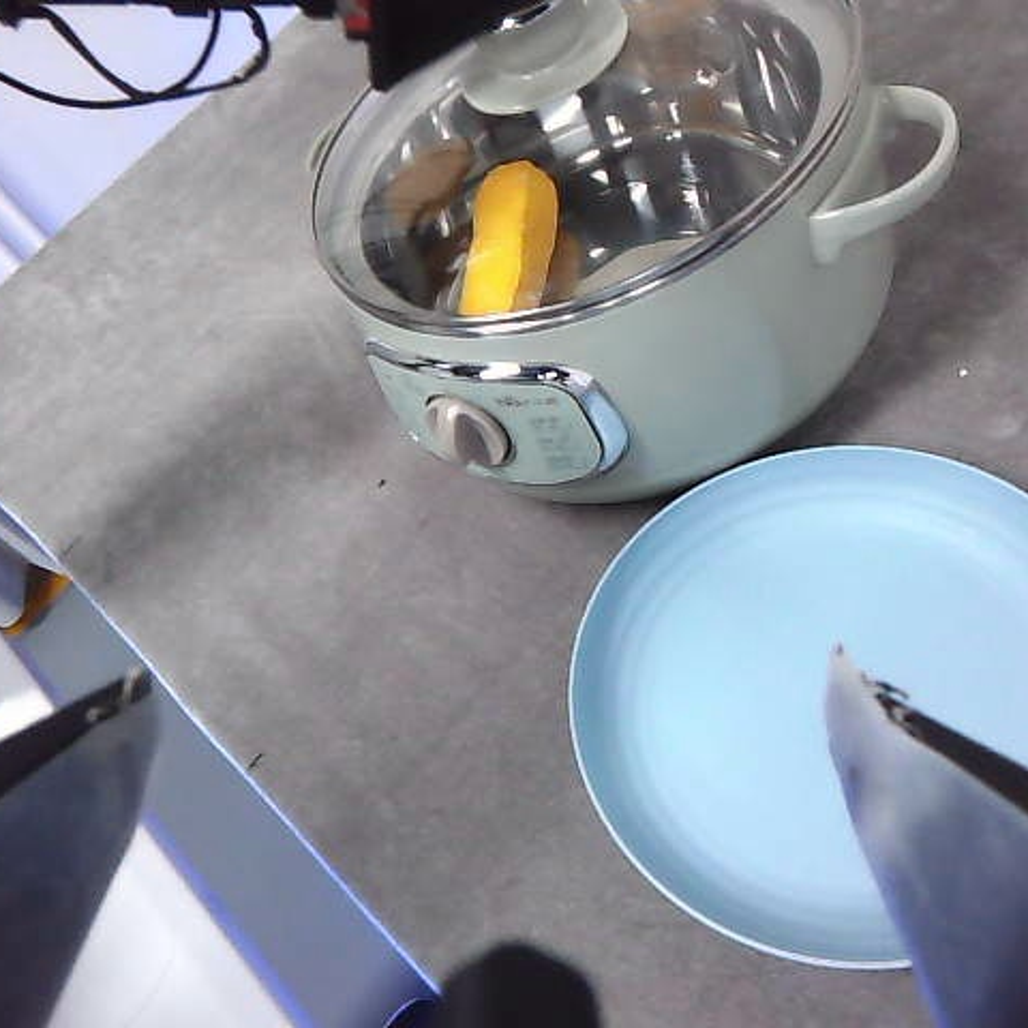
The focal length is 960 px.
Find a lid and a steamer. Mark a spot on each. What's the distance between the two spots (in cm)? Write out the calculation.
Lid: pixel (592, 150), depth ≈ 50.0 cm
Steamer: pixel (656, 322), depth ≈ 35.0 cm
Difference across the image ≈ 11.8 cm
Depth difference = 50.0 - 35.0 = 15.0 cm
Distance = √(difference across the image² + depth difference²) = √(11.8² + 15.0²) = 19.1 cm
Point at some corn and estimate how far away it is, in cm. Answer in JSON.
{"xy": [506, 238], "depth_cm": 47.0}
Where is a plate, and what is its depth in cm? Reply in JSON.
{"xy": [742, 682], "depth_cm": 38.4}
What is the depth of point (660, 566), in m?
0.416
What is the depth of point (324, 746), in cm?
44.3
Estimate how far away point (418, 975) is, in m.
0.376
